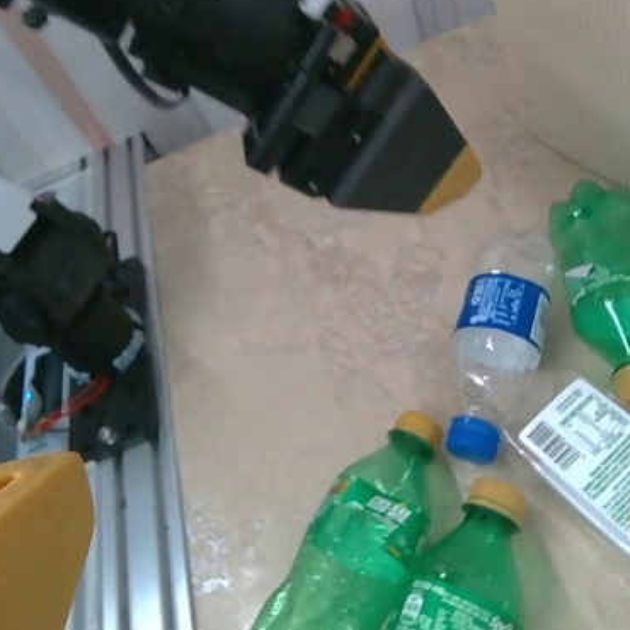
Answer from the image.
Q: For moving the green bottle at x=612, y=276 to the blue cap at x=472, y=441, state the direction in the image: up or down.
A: down
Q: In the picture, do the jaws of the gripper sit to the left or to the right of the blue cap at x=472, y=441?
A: left
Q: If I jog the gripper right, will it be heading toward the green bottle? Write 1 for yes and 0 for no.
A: 1
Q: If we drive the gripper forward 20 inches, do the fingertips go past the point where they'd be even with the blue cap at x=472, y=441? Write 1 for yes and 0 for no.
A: 1
